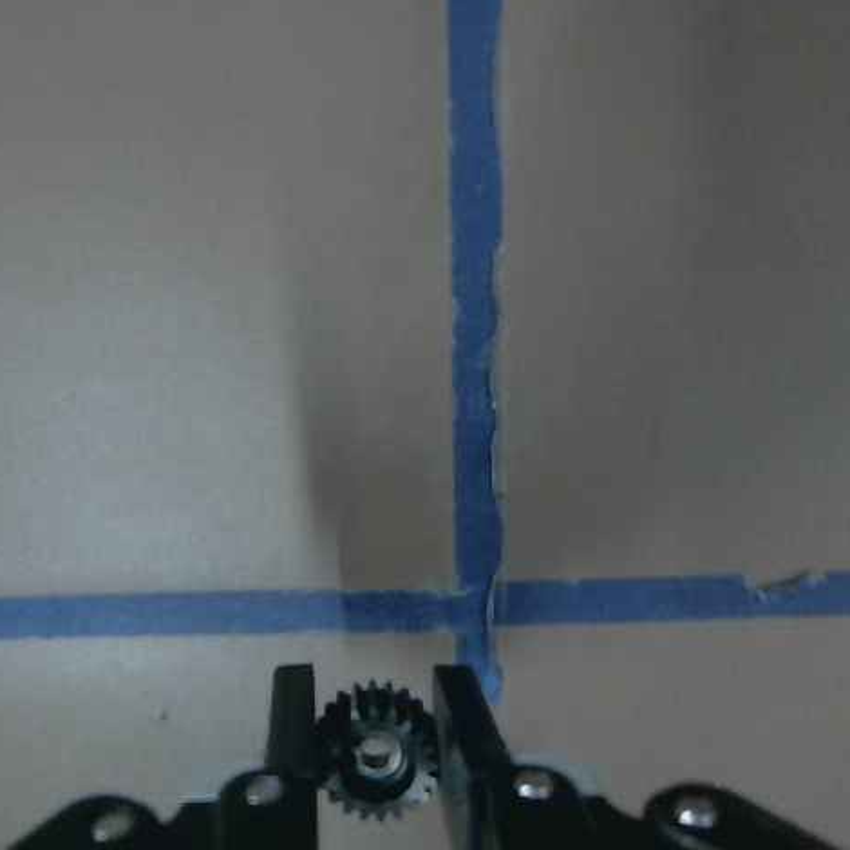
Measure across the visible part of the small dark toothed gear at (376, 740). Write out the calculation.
Actual size ≈ 2.3 cm
Opposite edges: (371, 682), (384, 817)
Size in the image = sqrt((384 - 371)^2 + (817 - 682)^2) = 136 px
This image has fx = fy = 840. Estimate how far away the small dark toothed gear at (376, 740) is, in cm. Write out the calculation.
Distance = focal length * actual size / size in the image = 840 * 2.3 / 136 = 14.2 cm
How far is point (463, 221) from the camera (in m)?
0.164
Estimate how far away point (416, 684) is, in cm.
18.5
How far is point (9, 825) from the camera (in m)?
0.198
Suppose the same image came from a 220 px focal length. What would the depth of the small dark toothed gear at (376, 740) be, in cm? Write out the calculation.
Distance = focal length * actual size / size in the image = 220 * 2.3 / 136 = 3.7 cm
